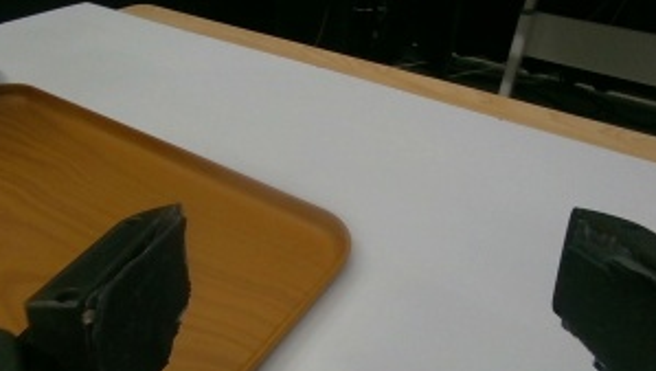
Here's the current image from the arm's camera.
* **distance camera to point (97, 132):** 15.4 inches
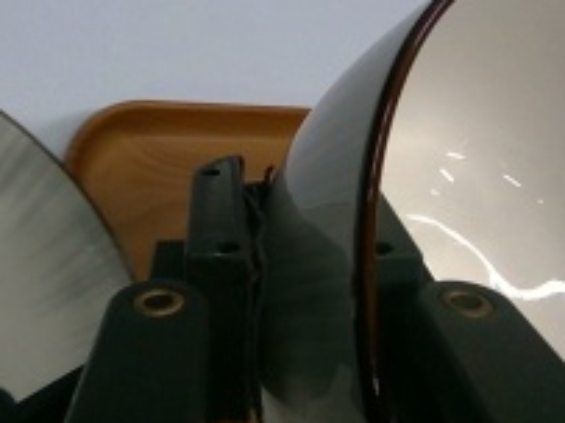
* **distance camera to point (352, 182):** 3.1 inches
